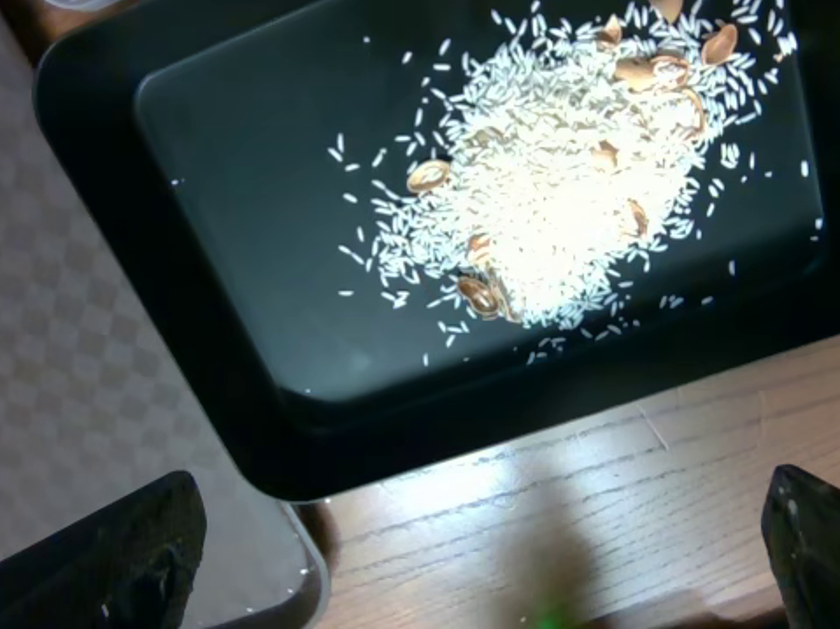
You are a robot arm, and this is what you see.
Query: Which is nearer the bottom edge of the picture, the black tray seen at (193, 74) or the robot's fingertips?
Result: The robot's fingertips are closer to the bottom edge than the black tray seen at (193, 74).
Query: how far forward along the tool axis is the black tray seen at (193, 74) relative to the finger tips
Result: Something like 16.3cm.
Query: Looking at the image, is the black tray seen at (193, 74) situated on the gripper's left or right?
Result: Going by the photo, left.
